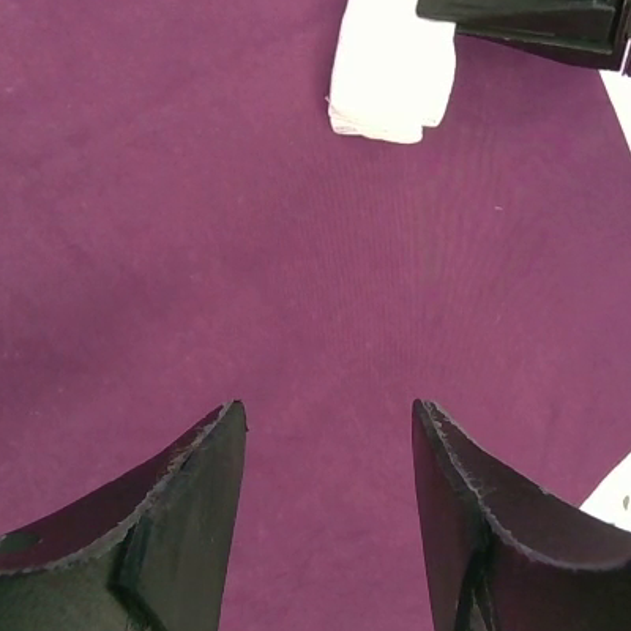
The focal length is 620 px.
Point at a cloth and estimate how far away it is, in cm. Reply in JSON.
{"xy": [393, 68], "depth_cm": 27.7}
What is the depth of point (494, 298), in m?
0.33
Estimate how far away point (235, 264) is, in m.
0.27
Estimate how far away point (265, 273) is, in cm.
27.2
